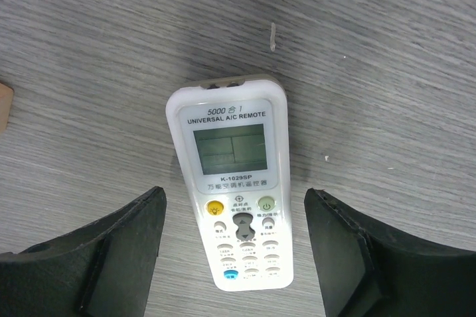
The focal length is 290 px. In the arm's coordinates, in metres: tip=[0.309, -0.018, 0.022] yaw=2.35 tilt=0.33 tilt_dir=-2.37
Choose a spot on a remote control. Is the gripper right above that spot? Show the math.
Remote control: at (227, 111)
Spot straight below the gripper: (239, 193)
Error right in the image ≈ -0.005 m
Error up in the image ≈ 0.051 m
Image right, in the arm's axes = (cos(yaw), sin(yaw)) = (cos(2.35), sin(2.35)) = (-0.703, 0.711)
Image up, in the arm's axes = (-sin(yaw), cos(yaw)) = (-0.711, -0.703)
Move = error right × image right + error up × image up = -0.005 × (-0.703, 0.711) + 0.051 × (-0.711, -0.703) = (-0.033, -0.039) m
Goal = tip + move = (0.309, -0.018) + (-0.033, -0.039) = (0.276, -0.057) m
Length of the move = √((-0.033)² + (-0.039)²) = 0.051 m
Lined up (within 0.02 m)? 0.051 ≥ 0.02, so no
